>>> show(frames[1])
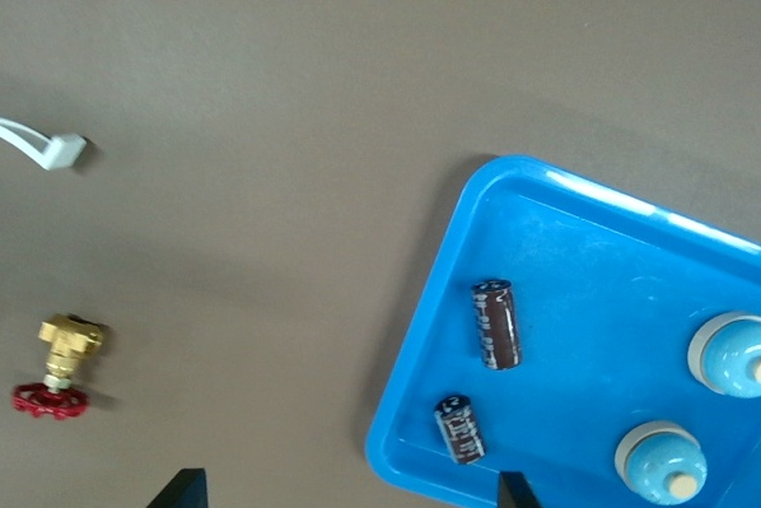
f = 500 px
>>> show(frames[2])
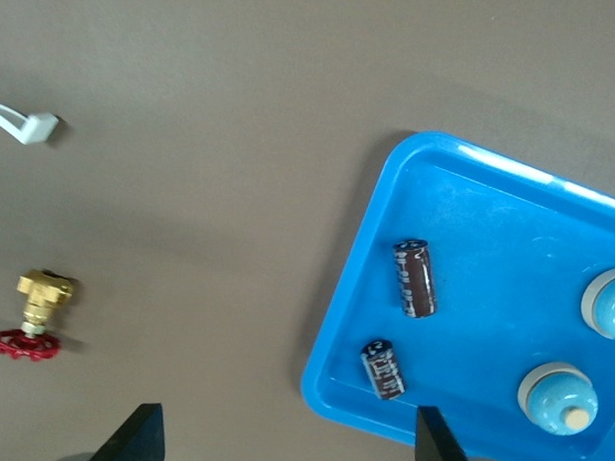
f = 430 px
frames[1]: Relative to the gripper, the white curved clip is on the left.
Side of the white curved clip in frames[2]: left.
